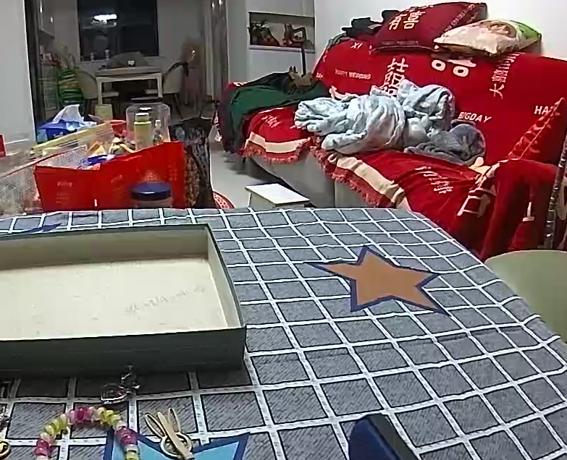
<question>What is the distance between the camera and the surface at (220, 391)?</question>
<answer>Roughly 0.29 m.</answer>
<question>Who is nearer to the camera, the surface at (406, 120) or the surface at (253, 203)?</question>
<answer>The surface at (406, 120).</answer>
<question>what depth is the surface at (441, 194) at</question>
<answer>Roughly 1.25 m.</answer>
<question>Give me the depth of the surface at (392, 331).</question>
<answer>Roughly 0.38 m.</answer>
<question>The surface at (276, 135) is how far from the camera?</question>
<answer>Roughly 2.38 m.</answer>
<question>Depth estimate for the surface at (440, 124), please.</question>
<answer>Roughly 1.86 m.</answer>
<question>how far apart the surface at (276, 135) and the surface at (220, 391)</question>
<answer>Roughly 2.18 m.</answer>
